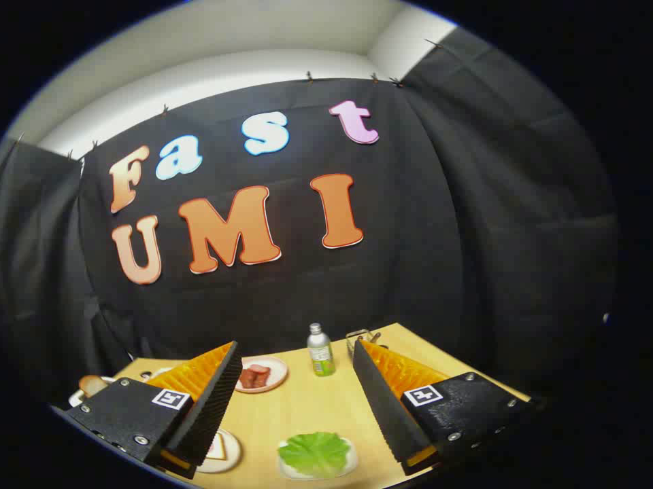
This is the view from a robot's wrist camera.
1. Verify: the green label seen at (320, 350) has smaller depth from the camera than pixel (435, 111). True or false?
True
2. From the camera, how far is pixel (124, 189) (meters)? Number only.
0.693
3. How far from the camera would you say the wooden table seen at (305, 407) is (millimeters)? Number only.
383
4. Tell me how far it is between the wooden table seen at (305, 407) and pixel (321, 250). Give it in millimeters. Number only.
583
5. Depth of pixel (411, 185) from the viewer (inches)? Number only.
33.9
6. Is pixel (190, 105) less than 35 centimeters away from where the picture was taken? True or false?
False
